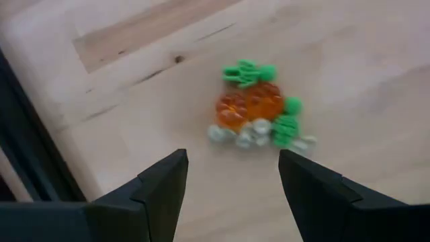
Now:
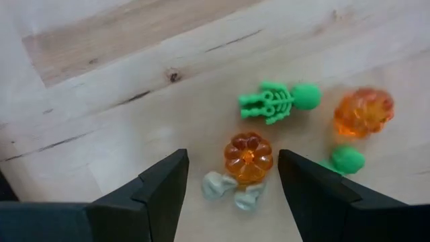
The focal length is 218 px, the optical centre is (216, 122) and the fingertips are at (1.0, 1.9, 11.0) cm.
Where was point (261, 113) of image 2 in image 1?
[239, 78]
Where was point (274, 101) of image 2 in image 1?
[246, 72]
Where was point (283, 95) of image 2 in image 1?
[252, 69]
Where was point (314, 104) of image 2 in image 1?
[271, 77]
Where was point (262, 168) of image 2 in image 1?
[242, 116]
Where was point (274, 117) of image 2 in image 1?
[246, 83]
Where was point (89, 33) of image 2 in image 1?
[119, 33]
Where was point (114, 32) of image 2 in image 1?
[136, 31]
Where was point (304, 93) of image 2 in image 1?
[265, 70]
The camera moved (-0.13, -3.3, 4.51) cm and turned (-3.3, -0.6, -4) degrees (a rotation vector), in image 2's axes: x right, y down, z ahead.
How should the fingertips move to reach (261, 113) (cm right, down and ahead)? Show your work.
In image 1: (239, 78)
Lens distortion: small
Without the rotation = (239, 78) rotated by (3.3, 0.6, 4) degrees = (245, 67)
Shift in y = 67 - 113 = -46 px
Pixels from centre = 67 - 122 = -55 px
Depth = (focal length · move down - pixels from centre · move ahead) / shift = (218 · (-3.3) - (-55) · 4.51) / (-46) = (-719.4 - (-248.05)) / (-46) = -471.35 / (-46) = 10.2 cm
Right of the camera = (x - centre x) · depth / focal length = (261 - 216) · 10.2 / 218 = 2.1 cm
Down from the camera = (y - centre y) · depth / focal length = (113 - 122) · 10.2 / 218 = -0.4 cm
From the fingertips = (right, down, depth) - fingertips = (2.1, -0.4, 10.2) - (1.0, 1.9, 11.0) = (1.1, -2.3, -0.8) cm
Between the fingers? no
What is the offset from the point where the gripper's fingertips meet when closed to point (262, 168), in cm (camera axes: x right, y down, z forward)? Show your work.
In image 1: (242, 116)
Lens distortion: small
Without the rotation = (242, 116) rotated by (3.3, 0.6, 4) degrees = (245, 105)
Shift in y = 105 - 168 = -63 px
Pixels from centre = 105 - 122 = -17 px
Depth = (focal length · move down - pixels from centre · move ahead) / shift = (218 · (-3.3) - (-17) · 4.51) / (-63) = (-719.4 - (-76.67)) / (-63) = -642.73 / (-63) = 10.2 cm
Right of the camera = (x - centre x) · depth / focal length = (262 - 216) · 10.2 / 218 = 2.2 cm
Down from the camera = (y - centre y) · depth / focal length = (168 - 122) · 10.2 / 218 = 2.2 cm
From the fingertips = (right, down, depth) - fingertips = (2.2, 2.2, 10.2) - (1.0, 1.9, 11.0) = (1.2, 0.3, -0.8) cm
Between the fingers? yes
